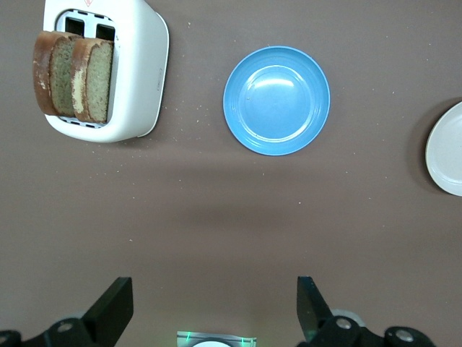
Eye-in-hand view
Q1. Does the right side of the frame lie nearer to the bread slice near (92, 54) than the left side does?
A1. no

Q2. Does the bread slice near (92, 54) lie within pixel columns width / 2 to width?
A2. no

